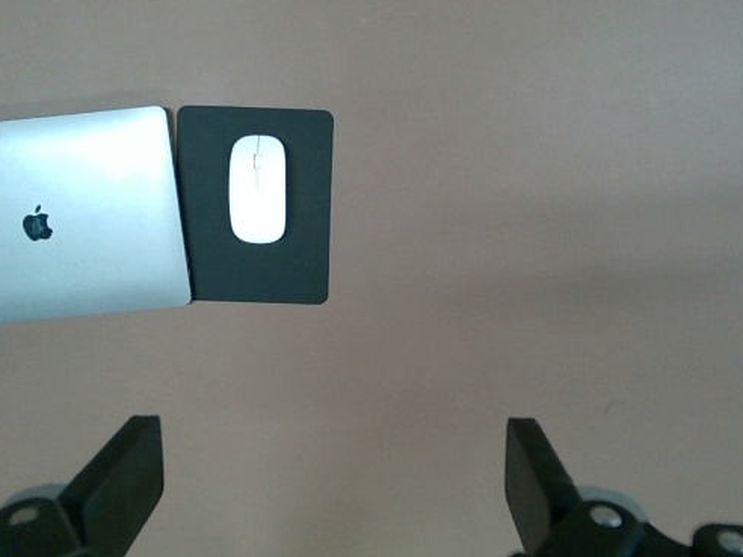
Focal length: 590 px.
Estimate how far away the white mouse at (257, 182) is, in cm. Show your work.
Actual size: about 11.4 cm
Edges: (257, 135), (257, 243)
Size in pixels = 243 - 135 = 108 px
Depth = focal length * actual size / size in pixels = 590 * 11.4 / 108 = 62.3 cm
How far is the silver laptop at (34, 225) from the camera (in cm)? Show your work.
Actual size: about 20.8 cm
Edges: (24, 120), (43, 317)
Size in pixels = sqrt((43 - 24)^2 + (317 - 120)^2) = 198 px
Depth = focal length * actual size / size in pixels = 590 * 20.8 / 198 = 62.0 cm
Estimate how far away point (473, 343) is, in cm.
65.1
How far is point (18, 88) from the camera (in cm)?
60.3
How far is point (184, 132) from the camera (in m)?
0.612
